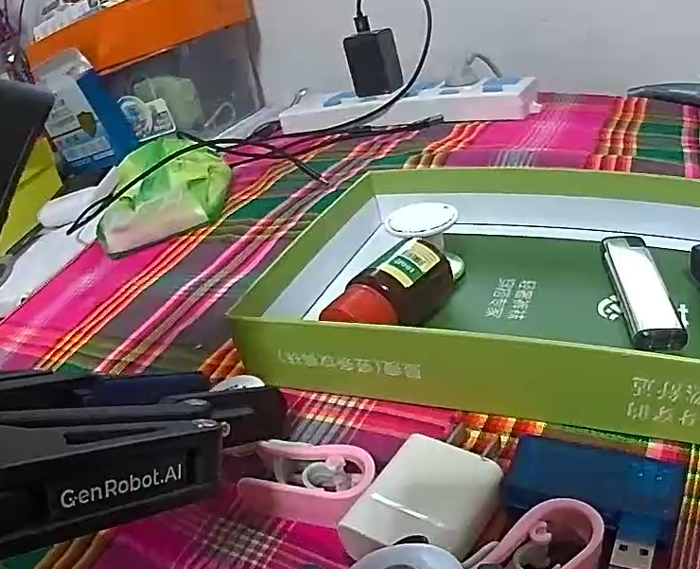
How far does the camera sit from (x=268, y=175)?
1.614ft

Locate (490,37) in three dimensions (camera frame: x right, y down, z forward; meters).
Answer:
(0.161, -0.313, 0.660)

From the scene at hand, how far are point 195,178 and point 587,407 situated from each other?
36.5 cm

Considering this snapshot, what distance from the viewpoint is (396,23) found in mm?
698

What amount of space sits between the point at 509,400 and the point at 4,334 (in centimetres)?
37.4

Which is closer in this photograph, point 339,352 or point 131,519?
point 131,519

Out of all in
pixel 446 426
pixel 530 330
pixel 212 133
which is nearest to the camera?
pixel 446 426

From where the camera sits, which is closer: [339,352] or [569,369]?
[569,369]

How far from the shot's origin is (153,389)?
20.0 centimetres

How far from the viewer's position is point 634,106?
0.49m

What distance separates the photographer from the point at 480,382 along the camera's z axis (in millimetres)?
186

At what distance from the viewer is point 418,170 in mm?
317

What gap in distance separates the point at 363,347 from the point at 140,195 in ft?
0.93

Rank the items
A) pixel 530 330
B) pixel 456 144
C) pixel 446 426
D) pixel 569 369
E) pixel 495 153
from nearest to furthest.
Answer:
pixel 569 369
pixel 446 426
pixel 530 330
pixel 495 153
pixel 456 144

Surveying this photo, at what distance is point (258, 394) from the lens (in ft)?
0.64

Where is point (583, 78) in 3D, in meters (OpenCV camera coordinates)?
(0.267, -0.263, 0.634)

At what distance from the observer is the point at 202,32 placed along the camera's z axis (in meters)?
0.66

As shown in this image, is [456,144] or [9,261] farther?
[9,261]

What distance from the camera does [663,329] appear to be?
7.68 inches

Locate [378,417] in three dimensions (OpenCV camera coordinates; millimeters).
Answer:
(10, 48, 207)

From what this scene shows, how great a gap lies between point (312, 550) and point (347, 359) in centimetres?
7.0

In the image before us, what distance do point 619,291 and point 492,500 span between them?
0.12m

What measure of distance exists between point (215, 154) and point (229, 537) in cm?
39.3
